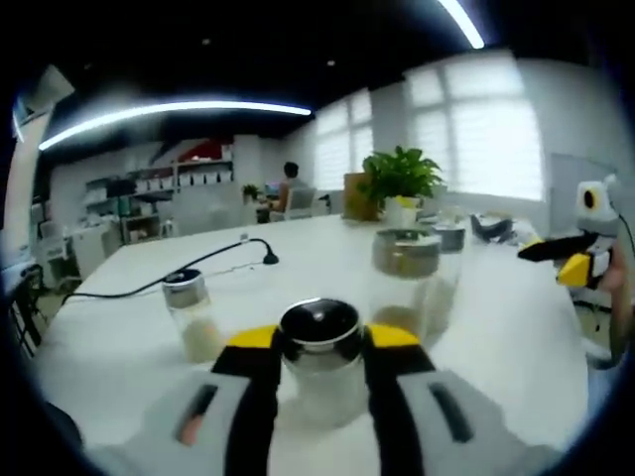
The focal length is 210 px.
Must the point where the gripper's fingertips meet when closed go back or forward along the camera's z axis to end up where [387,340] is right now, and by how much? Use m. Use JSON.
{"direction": "back", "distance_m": 0.034}

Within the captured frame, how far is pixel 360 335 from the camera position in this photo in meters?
0.100

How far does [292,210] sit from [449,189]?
1.944 meters

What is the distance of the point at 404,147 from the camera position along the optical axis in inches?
96.94

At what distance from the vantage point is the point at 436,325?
19.2 centimetres

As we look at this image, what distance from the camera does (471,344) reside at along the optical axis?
161 millimetres

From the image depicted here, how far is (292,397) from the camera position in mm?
130

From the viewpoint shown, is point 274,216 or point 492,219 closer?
point 492,219

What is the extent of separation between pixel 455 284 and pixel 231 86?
12.961ft

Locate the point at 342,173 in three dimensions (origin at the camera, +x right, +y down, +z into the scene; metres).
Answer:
(0.348, -1.110, 3.577)

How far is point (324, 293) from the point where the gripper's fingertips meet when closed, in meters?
0.197

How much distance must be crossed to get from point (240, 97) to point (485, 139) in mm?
3951

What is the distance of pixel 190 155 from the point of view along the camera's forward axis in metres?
3.899

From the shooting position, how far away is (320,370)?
94 mm

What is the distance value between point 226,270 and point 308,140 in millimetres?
4456

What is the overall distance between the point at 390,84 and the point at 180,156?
15.033ft

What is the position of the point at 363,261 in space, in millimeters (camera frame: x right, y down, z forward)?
(90, 58, 456)

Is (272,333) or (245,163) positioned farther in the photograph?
(245,163)

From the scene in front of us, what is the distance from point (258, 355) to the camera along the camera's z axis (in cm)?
7.9

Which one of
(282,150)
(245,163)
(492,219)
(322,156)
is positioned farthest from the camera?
(282,150)

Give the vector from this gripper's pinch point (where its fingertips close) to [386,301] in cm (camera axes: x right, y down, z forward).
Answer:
(4.9, -0.1, 1.8)

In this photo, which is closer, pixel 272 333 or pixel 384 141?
pixel 272 333

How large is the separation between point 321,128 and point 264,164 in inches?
72.84

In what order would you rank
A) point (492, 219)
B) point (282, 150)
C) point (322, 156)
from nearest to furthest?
1. point (492, 219)
2. point (322, 156)
3. point (282, 150)

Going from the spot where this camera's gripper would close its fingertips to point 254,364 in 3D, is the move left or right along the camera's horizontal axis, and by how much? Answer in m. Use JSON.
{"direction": "left", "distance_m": 0.027}

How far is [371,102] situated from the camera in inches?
107.02

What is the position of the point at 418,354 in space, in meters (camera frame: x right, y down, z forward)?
(0.043, 0.054, 0.075)
